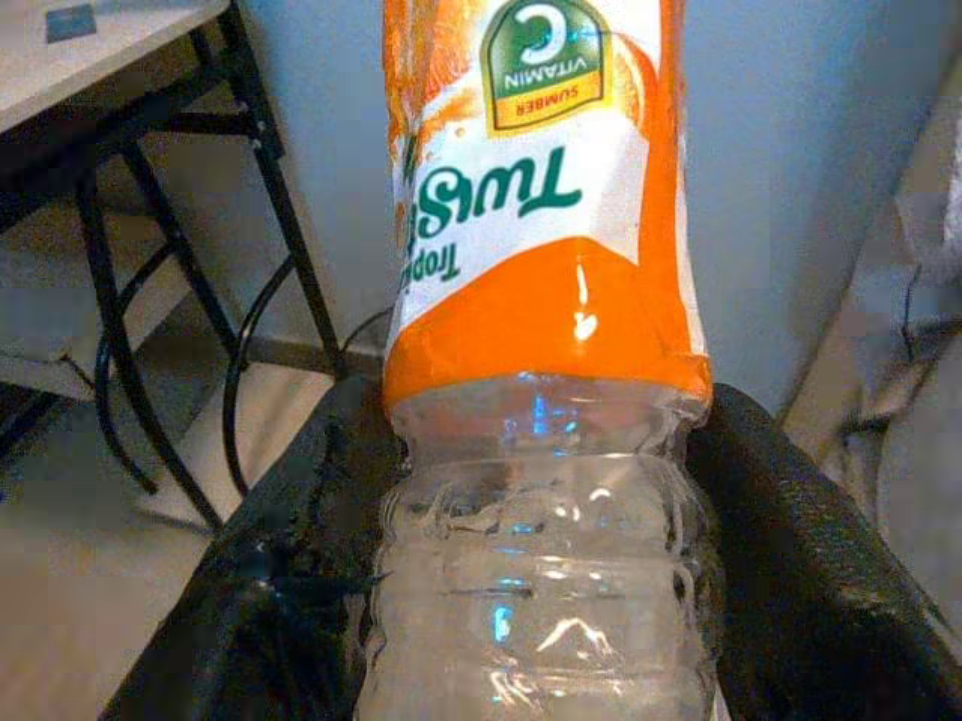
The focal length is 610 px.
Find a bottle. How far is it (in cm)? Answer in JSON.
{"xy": [549, 585], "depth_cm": 6.5}
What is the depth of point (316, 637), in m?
0.064
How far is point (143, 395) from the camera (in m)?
0.659
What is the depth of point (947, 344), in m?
0.520
